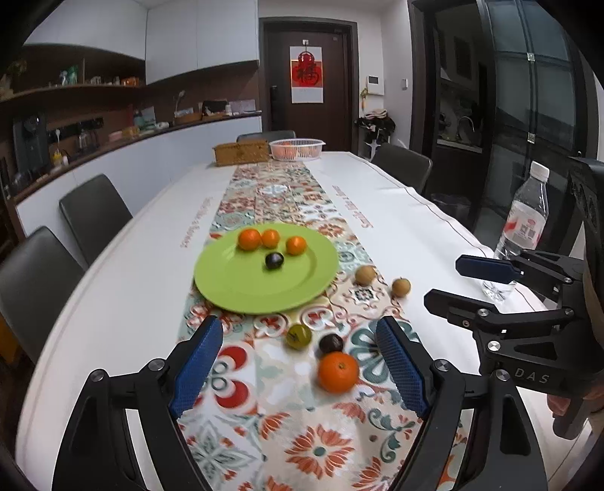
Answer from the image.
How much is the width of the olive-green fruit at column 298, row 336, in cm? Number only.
2.6

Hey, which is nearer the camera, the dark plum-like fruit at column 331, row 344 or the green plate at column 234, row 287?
dark plum-like fruit

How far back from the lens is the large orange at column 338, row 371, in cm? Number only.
18.7

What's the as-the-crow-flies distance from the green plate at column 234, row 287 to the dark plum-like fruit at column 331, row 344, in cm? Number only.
16.2

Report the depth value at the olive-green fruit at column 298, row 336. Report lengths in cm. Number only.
23.1

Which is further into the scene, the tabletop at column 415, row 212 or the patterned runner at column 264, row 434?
tabletop

